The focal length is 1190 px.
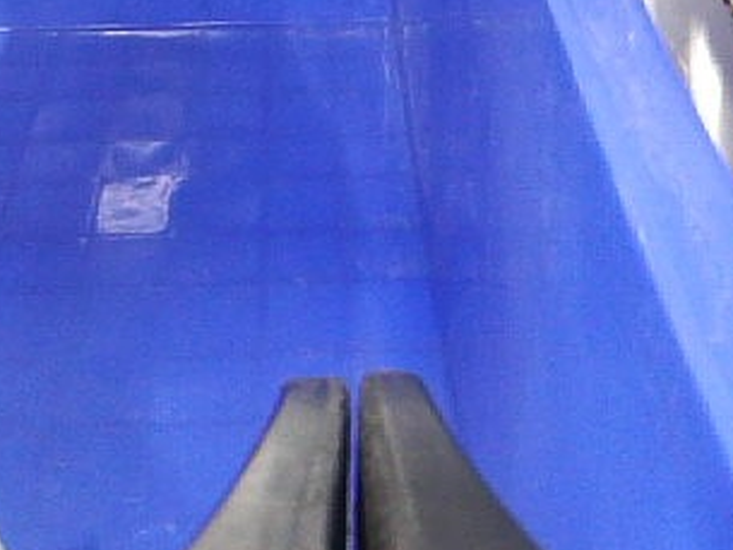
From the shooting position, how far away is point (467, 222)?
326 millimetres

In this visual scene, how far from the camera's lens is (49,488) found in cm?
34.1

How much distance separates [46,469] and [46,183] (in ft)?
0.46

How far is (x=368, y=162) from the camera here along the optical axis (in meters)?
0.46

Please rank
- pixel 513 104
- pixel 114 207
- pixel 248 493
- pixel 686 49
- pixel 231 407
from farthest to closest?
pixel 686 49, pixel 114 207, pixel 231 407, pixel 513 104, pixel 248 493

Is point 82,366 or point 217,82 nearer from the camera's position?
point 82,366

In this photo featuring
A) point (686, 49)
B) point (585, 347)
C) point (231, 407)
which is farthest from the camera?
point (686, 49)

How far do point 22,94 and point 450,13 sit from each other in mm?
225

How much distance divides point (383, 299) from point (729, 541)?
0.875 feet

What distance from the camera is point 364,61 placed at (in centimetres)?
51.5

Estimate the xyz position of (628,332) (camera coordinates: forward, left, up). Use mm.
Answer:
(174, -38, -8)

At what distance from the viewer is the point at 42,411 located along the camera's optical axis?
14.28 inches

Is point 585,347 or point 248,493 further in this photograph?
point 585,347

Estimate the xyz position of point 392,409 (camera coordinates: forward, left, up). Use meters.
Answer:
(0.108, -0.002, -0.012)

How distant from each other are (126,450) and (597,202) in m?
0.20

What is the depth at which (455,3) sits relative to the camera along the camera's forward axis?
341mm

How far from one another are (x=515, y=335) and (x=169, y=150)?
0.789 feet

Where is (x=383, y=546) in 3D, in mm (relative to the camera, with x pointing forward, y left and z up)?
(93, -1, -20)

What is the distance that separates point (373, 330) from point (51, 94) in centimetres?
19.8

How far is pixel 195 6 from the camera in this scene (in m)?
0.53

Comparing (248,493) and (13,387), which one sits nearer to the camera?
(248,493)

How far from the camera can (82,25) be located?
538 mm

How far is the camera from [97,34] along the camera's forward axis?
0.53m
